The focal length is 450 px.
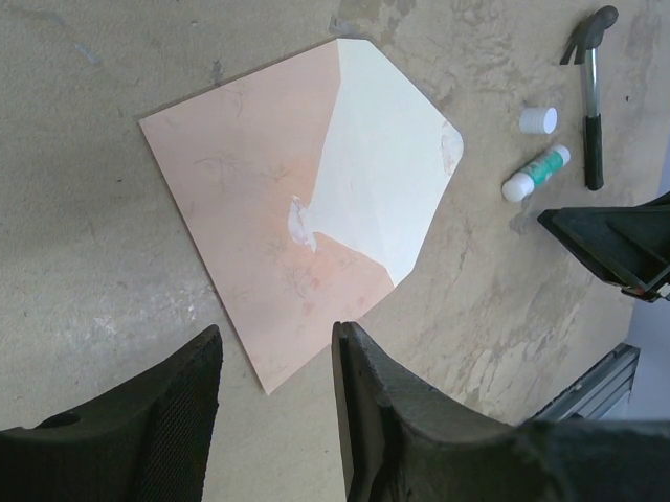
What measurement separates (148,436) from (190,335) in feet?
0.516

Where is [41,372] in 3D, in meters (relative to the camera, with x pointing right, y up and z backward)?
(-0.121, -0.050, -0.176)

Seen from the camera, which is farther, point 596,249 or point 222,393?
point 596,249

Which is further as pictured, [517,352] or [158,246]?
[517,352]

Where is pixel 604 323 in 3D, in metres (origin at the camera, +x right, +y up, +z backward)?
(0.357, -0.097, -0.615)

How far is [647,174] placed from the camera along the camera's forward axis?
58.3 centimetres

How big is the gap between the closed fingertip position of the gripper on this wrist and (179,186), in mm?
88

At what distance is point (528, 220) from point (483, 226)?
71 millimetres

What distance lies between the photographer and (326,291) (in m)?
0.266

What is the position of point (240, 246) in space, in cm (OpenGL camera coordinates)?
(-4.7, 0.2, -22.1)

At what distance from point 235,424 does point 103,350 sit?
0.298 feet

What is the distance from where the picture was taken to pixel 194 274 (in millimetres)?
211

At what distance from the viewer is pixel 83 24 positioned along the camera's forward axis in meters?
0.159

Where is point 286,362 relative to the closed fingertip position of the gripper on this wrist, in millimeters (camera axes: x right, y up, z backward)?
(-12, -39, -112)

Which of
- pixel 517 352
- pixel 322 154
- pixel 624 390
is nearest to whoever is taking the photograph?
pixel 322 154

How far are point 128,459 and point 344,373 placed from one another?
0.225 feet

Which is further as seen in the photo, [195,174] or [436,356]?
[436,356]

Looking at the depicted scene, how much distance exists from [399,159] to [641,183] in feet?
1.495

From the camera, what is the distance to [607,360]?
674 mm

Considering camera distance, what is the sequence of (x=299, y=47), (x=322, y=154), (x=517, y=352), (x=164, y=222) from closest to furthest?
1. (x=164, y=222)
2. (x=299, y=47)
3. (x=322, y=154)
4. (x=517, y=352)

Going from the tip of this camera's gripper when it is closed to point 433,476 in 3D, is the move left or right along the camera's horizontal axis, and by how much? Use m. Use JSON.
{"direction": "right", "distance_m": 0.028}

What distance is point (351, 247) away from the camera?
0.271 m

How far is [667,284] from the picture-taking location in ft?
1.093

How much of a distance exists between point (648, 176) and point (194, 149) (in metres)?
0.606

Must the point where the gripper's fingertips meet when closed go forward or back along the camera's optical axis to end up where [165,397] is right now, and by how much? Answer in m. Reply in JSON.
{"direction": "back", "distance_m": 0.066}

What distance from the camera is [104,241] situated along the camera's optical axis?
181 millimetres

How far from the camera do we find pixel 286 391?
26.8cm
